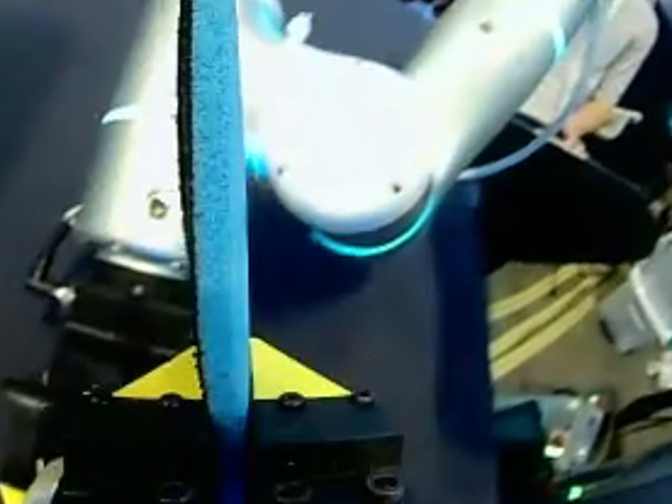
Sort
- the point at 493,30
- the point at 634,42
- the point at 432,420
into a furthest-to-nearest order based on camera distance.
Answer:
the point at 634,42, the point at 432,420, the point at 493,30

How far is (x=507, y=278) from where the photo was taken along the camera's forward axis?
1733 millimetres

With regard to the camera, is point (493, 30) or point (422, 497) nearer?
point (493, 30)

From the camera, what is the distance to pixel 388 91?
0.956 ft

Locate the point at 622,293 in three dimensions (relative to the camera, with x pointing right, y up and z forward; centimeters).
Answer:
(109.5, -20.8, 175.3)

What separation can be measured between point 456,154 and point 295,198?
12.0 centimetres

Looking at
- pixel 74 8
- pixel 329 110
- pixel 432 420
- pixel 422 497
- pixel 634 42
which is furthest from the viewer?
pixel 634 42

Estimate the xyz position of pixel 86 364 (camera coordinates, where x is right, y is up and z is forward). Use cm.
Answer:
(-13.8, -7.0, 26.6)

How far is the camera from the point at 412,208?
0.303 meters

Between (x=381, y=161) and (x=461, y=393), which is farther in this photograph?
(x=461, y=393)

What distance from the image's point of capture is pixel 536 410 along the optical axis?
1072mm

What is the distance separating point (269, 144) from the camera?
28.6 centimetres

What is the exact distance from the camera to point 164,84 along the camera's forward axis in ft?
0.887

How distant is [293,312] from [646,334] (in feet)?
5.770

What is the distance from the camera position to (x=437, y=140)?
315mm

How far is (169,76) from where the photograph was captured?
27.2cm

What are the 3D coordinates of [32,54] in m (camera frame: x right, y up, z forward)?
(-0.323, 0.204, 0.452)

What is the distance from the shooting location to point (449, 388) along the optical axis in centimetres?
48.9

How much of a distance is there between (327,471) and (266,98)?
0.791 feet

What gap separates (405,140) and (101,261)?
189 millimetres

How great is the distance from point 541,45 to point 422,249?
0.259 m

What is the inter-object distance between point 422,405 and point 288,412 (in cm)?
40.6
